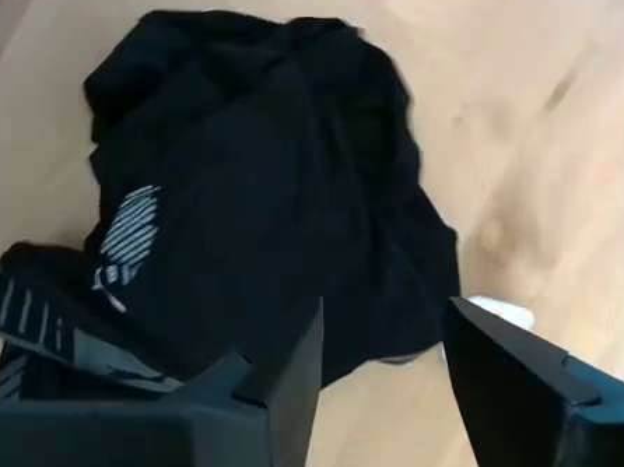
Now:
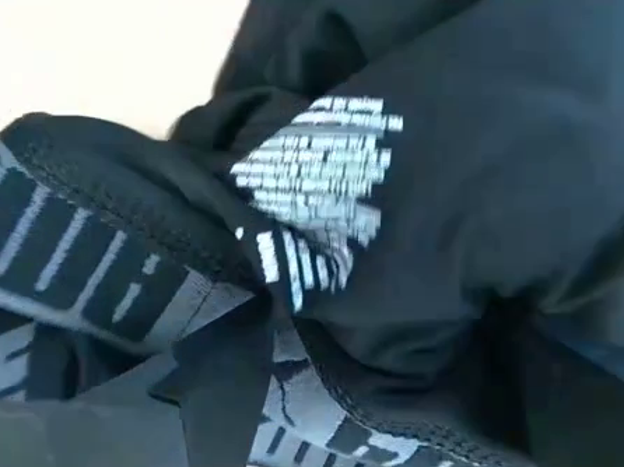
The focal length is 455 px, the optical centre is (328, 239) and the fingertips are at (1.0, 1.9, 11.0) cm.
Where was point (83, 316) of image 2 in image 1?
[44, 347]
